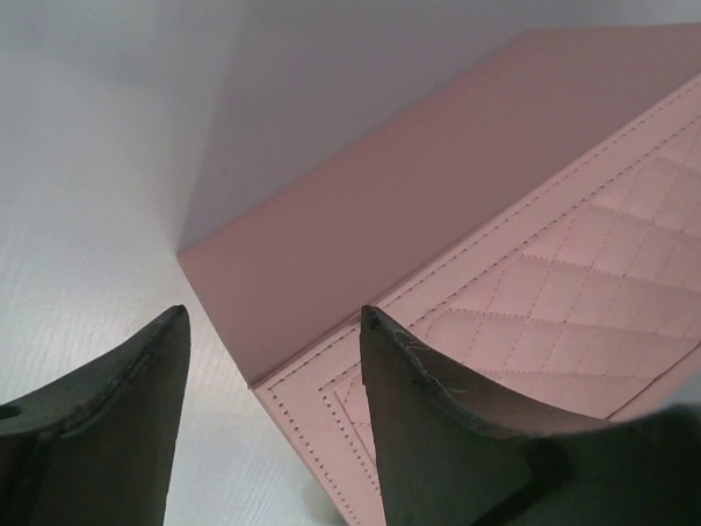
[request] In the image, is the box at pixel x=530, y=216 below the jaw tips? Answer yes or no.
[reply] no
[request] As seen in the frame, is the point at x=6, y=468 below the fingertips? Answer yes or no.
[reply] yes
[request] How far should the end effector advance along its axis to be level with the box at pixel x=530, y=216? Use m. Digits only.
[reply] 0.034
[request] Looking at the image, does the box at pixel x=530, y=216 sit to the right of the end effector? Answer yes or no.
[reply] yes
